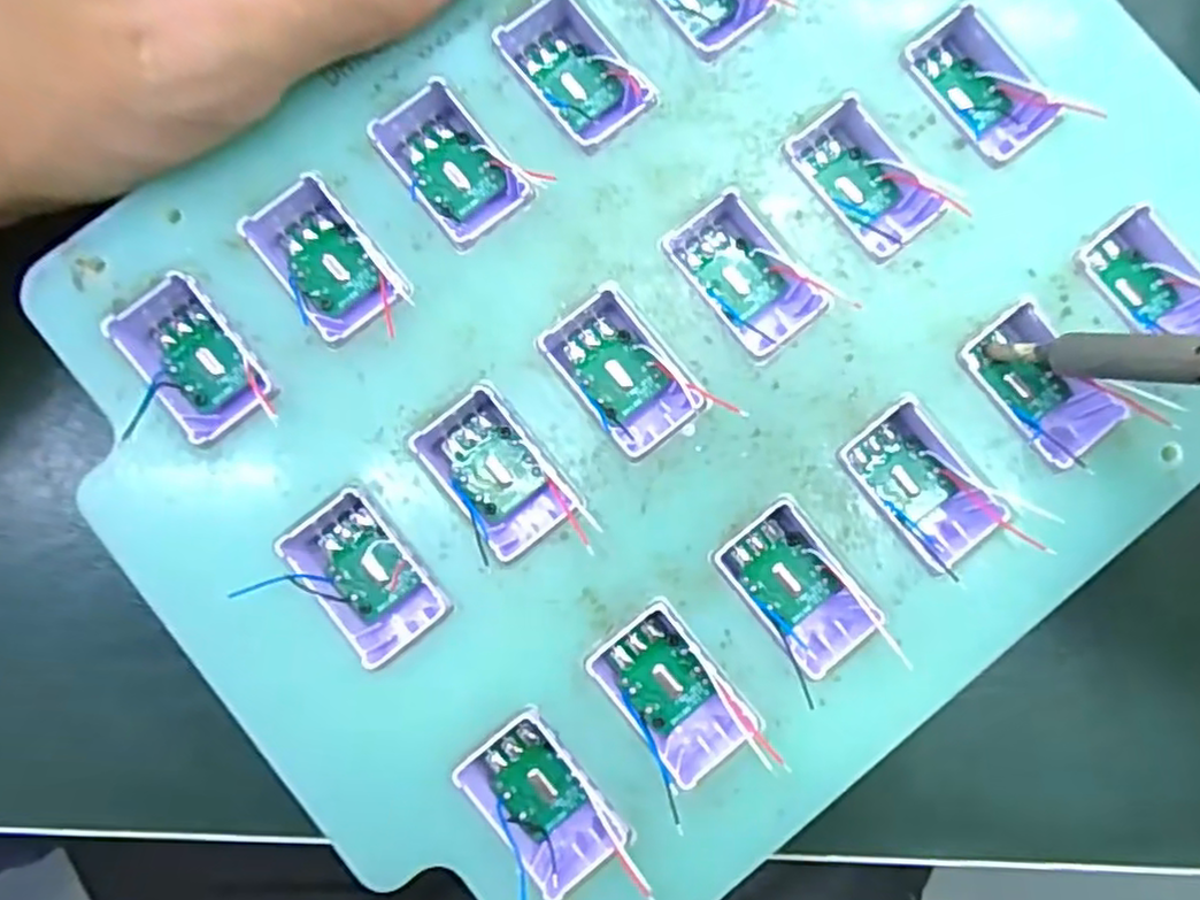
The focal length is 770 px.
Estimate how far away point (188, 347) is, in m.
0.150
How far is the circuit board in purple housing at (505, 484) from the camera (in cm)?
15.6
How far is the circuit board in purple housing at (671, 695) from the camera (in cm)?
15.2
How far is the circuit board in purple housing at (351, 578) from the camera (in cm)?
15.5
